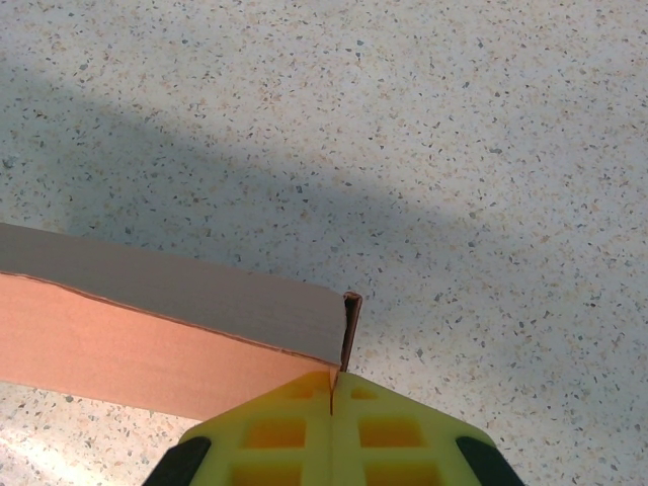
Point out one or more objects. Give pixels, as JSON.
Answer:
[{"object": "box", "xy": [152, 304]}]

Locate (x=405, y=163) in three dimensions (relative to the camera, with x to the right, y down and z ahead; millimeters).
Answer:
(47, -49, 234)

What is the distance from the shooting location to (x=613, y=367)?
0.212 metres

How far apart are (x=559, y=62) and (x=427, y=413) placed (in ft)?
0.886

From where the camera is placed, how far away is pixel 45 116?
0.232 m

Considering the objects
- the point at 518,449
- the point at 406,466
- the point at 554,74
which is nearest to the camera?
the point at 406,466

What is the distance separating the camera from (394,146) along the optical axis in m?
0.236

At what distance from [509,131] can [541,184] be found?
3.8 cm

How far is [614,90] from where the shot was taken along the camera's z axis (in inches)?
9.84

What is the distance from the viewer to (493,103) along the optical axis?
0.245 metres

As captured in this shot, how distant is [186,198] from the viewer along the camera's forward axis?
0.224m

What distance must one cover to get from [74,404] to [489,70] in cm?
30.5

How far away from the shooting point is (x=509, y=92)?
0.247 metres

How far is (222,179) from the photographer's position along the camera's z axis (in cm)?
22.8

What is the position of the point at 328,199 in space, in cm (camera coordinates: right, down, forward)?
(0.2, -2.7, 22.7)

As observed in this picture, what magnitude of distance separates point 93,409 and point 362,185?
185 millimetres

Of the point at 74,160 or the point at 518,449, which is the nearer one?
the point at 518,449

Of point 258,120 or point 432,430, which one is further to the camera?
point 258,120
